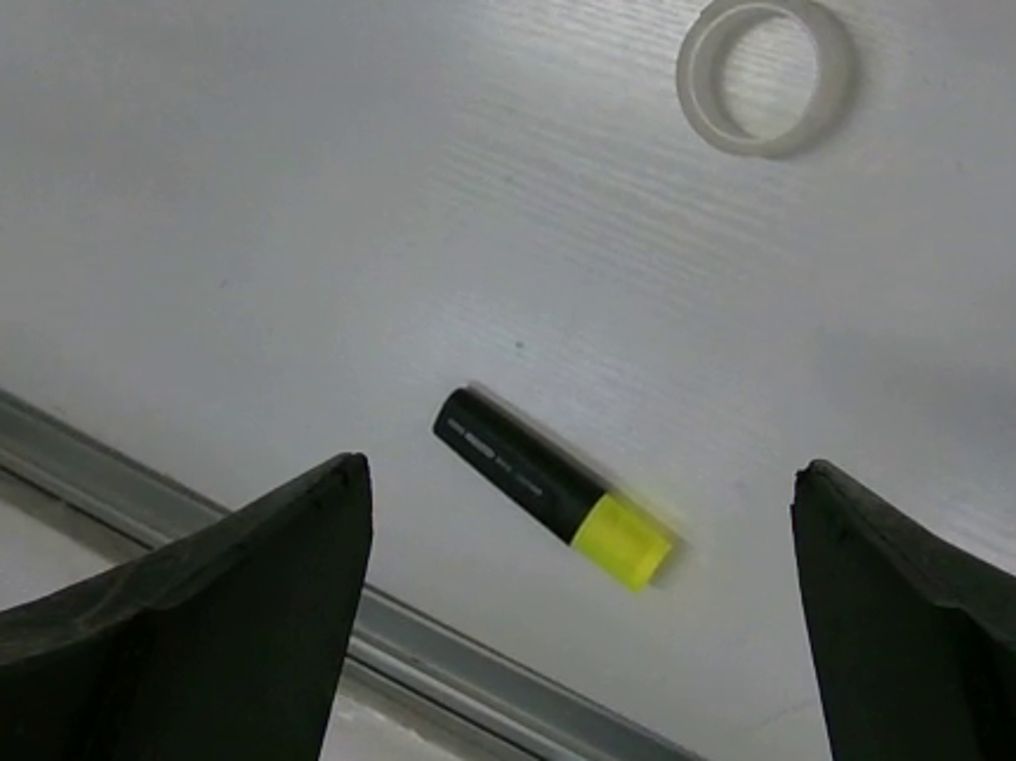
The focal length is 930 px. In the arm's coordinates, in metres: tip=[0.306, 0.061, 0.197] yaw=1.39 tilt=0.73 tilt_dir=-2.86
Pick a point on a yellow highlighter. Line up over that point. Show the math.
Yellow highlighter: pixel (555, 488)
Where the gripper would land: (800, 301)
Gap right in the image ≈ -0.087 m
Gap up in the image ≈ -0.076 m
Image right, in the arm's axes = (cos(yaw), sin(yaw)) = (cos(1.39), sin(1.39)) = (0.180, 0.984)
Image up, in the arm's axes = (-sin(yaw), cos(yaw)) = (-0.984, 0.180)
Move = gap right × image right + gap up × image up = -0.087 × (0.180, 0.984) + (-0.076) × (-0.984, 0.180) = (0.059, -0.099) m
Target = tip + move = (0.306, 0.061) + (0.059, -0.099) = (0.365, -0.038) m
Length of the move = √(0.059² + (-0.099)²) = 0.115 m
Already lined up (within 0.02 m)? 0.115 ≥ 0.02, so no
